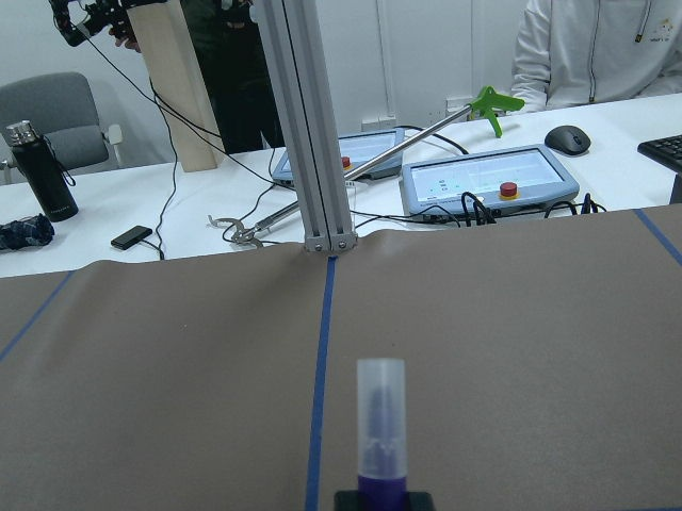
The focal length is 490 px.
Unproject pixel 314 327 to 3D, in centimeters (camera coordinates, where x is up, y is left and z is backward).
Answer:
(-8.2, 2.9, -54.6)

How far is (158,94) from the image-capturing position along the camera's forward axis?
1.20 metres

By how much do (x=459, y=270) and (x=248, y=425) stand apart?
30.1cm

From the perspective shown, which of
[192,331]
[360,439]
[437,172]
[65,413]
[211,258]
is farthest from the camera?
[437,172]

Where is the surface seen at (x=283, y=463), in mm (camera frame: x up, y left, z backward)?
(-175, 47, -408)

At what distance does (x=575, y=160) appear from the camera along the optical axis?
1.02 metres

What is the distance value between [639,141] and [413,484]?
3.221 ft

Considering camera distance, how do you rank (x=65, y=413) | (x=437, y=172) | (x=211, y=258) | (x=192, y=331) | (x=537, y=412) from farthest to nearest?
(x=437, y=172), (x=211, y=258), (x=192, y=331), (x=65, y=413), (x=537, y=412)

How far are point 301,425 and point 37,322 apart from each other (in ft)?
1.36

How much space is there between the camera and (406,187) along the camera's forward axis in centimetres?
97.0

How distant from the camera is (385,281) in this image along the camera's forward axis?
1.960 ft

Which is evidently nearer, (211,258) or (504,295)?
(504,295)

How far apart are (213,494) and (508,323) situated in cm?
32.1

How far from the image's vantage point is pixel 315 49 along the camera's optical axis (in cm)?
53.2

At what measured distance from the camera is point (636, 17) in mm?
1342

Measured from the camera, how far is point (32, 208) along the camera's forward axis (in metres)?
1.25

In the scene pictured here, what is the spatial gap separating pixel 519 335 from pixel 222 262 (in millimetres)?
405

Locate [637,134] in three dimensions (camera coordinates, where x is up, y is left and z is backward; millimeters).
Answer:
(261, -650, -1073)

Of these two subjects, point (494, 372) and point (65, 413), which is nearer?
point (494, 372)

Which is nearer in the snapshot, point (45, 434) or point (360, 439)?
point (360, 439)

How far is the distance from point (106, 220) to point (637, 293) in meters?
1.05

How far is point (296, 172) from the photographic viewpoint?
61.2cm

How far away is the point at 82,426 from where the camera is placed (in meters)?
0.47
